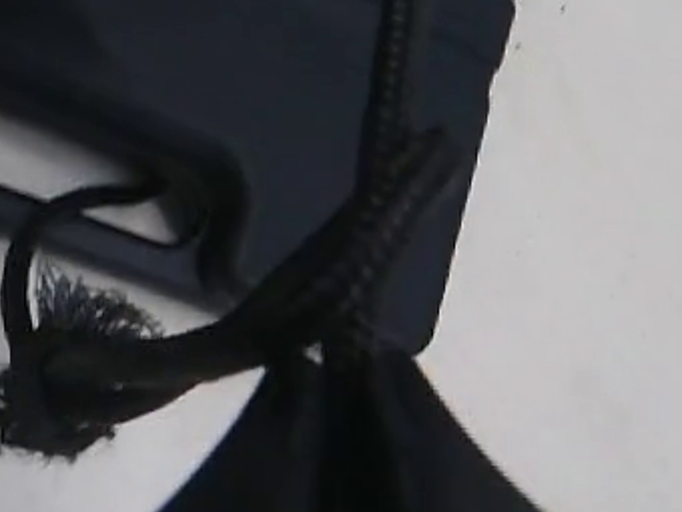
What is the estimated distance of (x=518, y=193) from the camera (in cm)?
45.2

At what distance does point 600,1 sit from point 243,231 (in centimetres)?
26.0

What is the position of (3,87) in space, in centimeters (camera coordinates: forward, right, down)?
(29.2, -10.1, -5.1)

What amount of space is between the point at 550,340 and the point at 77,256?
0.759ft

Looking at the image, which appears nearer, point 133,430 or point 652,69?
point 133,430

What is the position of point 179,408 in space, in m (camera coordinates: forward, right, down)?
(0.366, -0.059, 0.056)

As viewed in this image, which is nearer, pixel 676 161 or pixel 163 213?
pixel 163 213

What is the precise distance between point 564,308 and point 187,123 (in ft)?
0.718

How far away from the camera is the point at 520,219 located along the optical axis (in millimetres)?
452

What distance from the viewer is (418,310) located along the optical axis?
352 mm

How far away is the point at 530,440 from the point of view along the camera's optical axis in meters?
0.441

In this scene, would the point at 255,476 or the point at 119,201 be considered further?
the point at 119,201

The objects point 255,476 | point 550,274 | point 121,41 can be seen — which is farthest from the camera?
point 550,274

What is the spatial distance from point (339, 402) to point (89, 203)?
22.5 cm

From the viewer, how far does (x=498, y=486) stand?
0.087m

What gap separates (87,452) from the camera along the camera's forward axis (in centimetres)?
34.8

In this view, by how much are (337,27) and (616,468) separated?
24.9 cm

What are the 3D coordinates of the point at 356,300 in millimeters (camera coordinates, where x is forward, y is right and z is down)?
(113, 2, 5)

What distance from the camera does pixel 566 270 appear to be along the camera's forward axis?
1.514 ft

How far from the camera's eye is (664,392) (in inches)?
18.95

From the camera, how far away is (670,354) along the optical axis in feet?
1.595

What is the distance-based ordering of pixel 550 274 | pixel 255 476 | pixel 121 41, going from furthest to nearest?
pixel 550 274 → pixel 121 41 → pixel 255 476

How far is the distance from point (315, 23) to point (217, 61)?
0.038m
